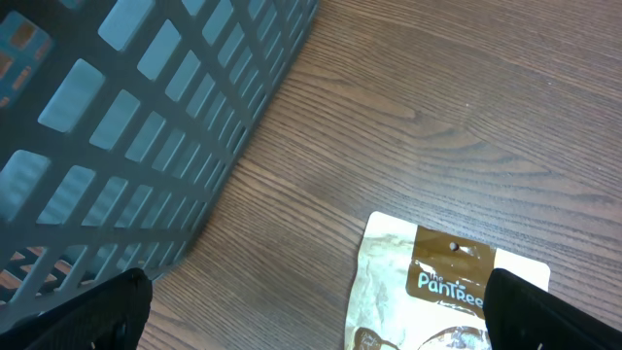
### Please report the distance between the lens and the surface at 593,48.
0.309 metres

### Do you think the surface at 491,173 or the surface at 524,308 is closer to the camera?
The surface at 524,308

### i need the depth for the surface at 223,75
0.197 metres

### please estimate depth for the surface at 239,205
0.312 metres

